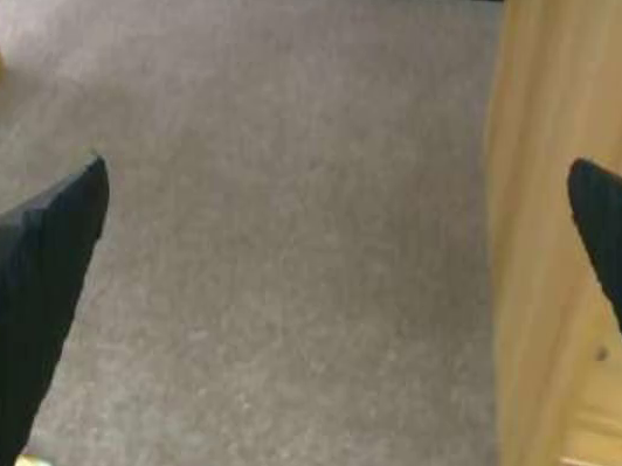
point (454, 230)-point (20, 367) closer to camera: Point (20, 367).
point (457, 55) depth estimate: 0.784 meters.
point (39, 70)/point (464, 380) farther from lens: Point (39, 70).
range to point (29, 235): 0.092 meters.
